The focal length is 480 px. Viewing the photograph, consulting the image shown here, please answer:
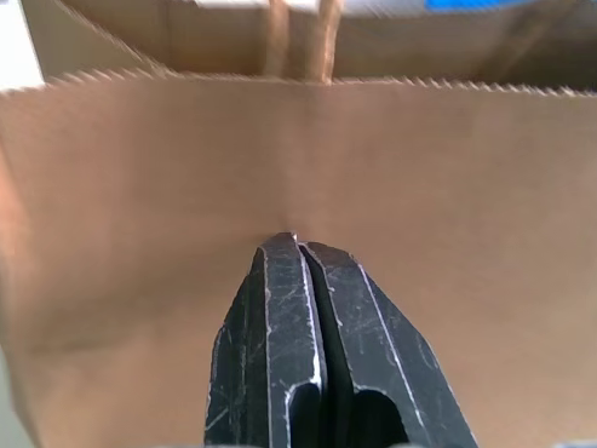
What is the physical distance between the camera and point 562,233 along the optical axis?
0.364ft

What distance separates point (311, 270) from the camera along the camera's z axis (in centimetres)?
8.3

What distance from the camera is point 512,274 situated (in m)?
0.115

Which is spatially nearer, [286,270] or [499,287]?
[286,270]

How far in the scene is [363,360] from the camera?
0.064 metres

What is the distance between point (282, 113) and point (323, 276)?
0.105 ft

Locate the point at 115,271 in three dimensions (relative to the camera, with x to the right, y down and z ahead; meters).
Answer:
(-0.039, 0.010, 0.101)

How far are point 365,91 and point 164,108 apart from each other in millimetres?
37

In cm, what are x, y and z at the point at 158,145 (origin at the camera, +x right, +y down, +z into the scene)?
(-2.7, -1.5, 8.9)

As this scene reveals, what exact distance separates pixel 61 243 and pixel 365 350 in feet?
0.212

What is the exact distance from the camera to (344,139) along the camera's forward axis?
9.4cm

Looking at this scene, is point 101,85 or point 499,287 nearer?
point 101,85

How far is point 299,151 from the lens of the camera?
0.093 metres

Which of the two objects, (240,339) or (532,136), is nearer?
(240,339)

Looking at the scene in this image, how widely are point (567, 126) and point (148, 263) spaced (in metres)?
0.091

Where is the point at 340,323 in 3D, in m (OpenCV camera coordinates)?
(0.006, 0.014, 0.068)

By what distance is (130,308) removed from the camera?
0.107 m

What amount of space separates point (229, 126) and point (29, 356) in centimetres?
7.2

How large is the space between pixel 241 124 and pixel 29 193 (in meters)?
0.042

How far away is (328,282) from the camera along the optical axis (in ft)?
0.247

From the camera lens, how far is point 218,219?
0.327ft
